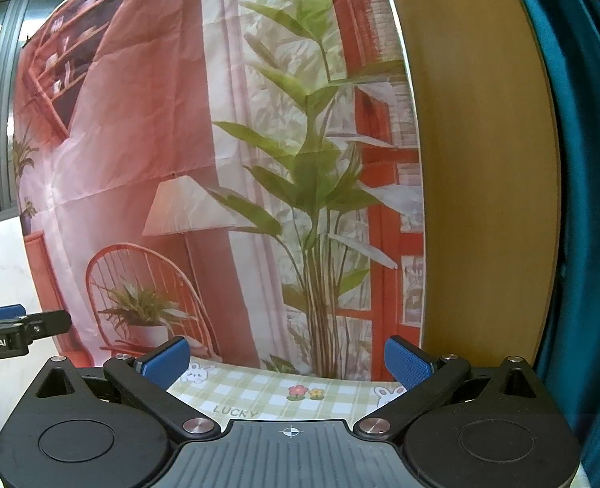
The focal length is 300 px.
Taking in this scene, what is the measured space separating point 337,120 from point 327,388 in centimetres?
55.1

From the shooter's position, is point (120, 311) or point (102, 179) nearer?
point (102, 179)

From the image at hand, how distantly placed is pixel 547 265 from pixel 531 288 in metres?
0.07

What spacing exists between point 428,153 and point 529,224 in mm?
265

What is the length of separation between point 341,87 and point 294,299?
44.4 cm

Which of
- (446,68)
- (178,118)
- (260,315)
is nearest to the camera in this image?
(446,68)

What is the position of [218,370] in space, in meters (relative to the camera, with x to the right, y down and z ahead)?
(-0.207, 0.318, 0.692)

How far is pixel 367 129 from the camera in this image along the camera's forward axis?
0.51m

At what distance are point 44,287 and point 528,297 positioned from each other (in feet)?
4.75

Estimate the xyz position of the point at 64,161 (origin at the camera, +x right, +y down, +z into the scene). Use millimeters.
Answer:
(-667, -253, 633)

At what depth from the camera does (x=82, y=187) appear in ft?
2.11

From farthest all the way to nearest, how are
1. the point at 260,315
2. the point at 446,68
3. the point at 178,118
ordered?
the point at 260,315, the point at 178,118, the point at 446,68

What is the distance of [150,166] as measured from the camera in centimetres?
60.1

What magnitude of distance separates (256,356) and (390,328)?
349 millimetres

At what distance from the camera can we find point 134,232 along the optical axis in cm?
65.8

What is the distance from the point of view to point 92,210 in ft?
2.16

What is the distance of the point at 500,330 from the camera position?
0.55m

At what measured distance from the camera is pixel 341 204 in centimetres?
56.1

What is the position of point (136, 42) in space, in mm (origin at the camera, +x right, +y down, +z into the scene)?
(-390, -504, 524)

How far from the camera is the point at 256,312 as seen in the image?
0.68m

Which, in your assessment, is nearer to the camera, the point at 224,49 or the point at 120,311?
the point at 224,49

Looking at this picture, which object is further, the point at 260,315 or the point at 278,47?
the point at 260,315

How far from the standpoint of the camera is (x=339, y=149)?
20.98 inches
